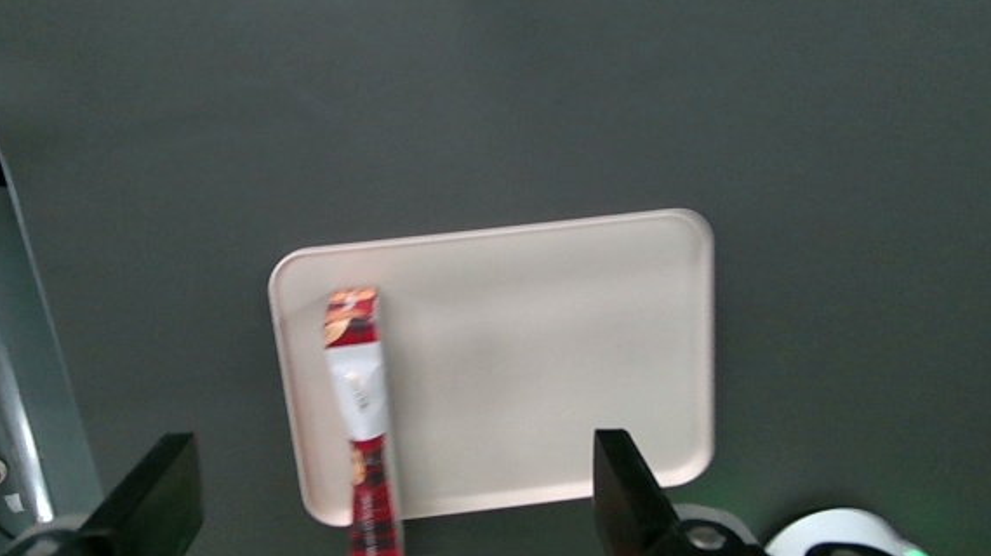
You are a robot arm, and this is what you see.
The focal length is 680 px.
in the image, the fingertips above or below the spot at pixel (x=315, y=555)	above
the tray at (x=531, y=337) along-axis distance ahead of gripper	0.41 metres
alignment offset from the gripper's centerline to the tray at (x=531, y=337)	right by 0.09 metres, down by 0.12 metres
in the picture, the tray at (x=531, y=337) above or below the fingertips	above
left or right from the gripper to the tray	right
